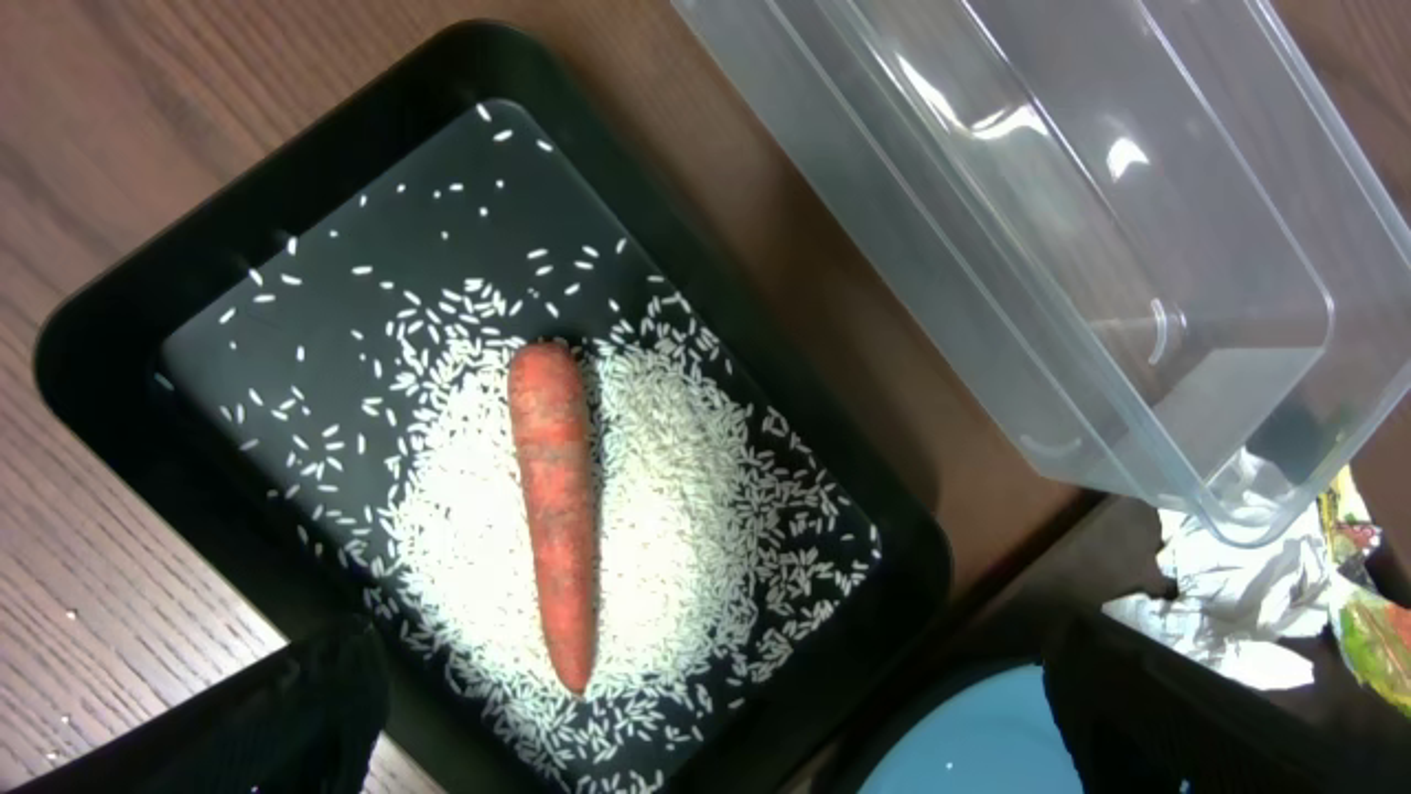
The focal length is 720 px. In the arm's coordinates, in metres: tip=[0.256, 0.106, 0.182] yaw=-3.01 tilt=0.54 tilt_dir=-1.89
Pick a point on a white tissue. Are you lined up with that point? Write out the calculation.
White tissue: pixel (1251, 598)
Where the gripper would land: (588, 499)
Offset right in the picture ≈ 0.310 m
Offset up in the picture ≈ -0.052 m
Picture right, in the arm's axes = (cos(yaw), sin(yaw)) = (cos(-3.01), sin(-3.01)) = (-0.991, -0.131)
Picture up, in the arm's axes = (-sin(yaw), cos(yaw)) = (0.131, -0.991)
Move = offset right * picture right + offset up * picture up = 0.310 * (-0.991, -0.131) + (-0.052) * (0.131, -0.991) = (-0.314, 0.011) m
New position = tip + move = (0.256, 0.106) + (-0.314, 0.011) = (-0.058, 0.117) m
Distance to move = sqrt((-0.314)^2 + 0.011^2) = 0.314 m
Lined up (within 0.02 m)? 0.314 >= 0.02, so no
